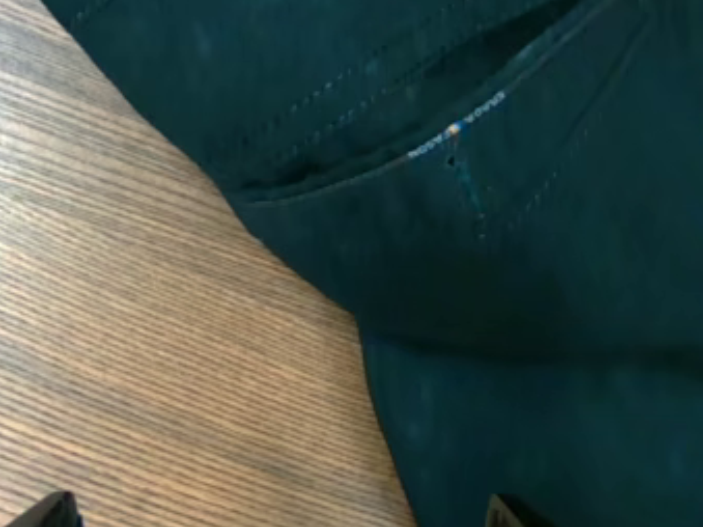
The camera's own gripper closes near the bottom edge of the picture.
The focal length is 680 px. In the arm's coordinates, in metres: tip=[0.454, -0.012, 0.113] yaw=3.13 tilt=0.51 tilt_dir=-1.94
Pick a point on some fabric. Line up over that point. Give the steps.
Fabric: pixel (571, 129)
Going straight down, the gripper lands at: (212, 400)
Offset right in the picture ≈ 0.078 m
Offset up in the picture ≈ 0.073 m
Picture right, in the arm's axes = (cos(yaw), sin(yaw)) = (cos(3.13), sin(3.13)) = (-1.000, 0.012)
Picture up, in the arm's axes = (-sin(yaw), cos(yaw)) = (-0.012, -1.000)
Move = offset right · picture right + offset up · picture up = 0.078 · (-1.000, 0.012) + 0.073 · (-0.012, -1.000) = (-0.079, -0.072) m
Target = tip + move = (0.454, -0.012) + (-0.079, -0.072) = (0.375, -0.084) m
Distance to move = √((-0.079)² + (-0.072)²) = 0.107 m
Already lined up (within 0.02 m)? 0.107 ≥ 0.02, so no
